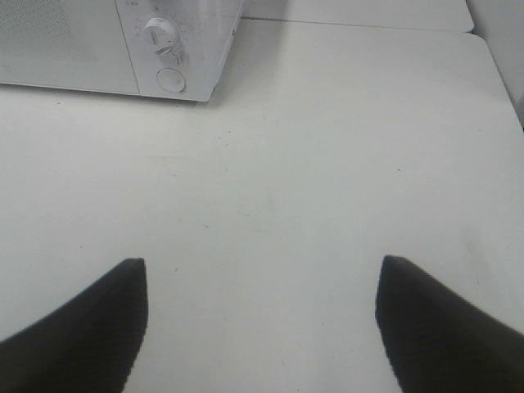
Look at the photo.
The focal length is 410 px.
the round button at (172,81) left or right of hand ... Left.
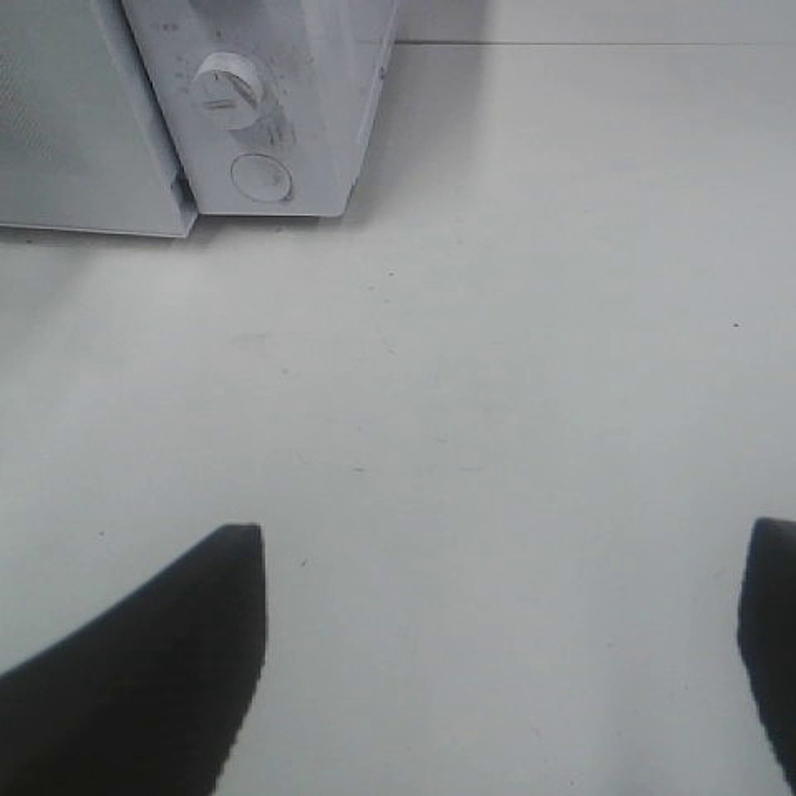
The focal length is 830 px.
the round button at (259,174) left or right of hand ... Left.
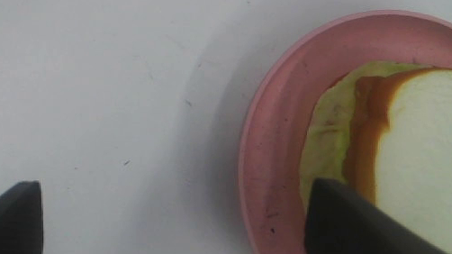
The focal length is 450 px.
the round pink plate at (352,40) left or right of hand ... Right.
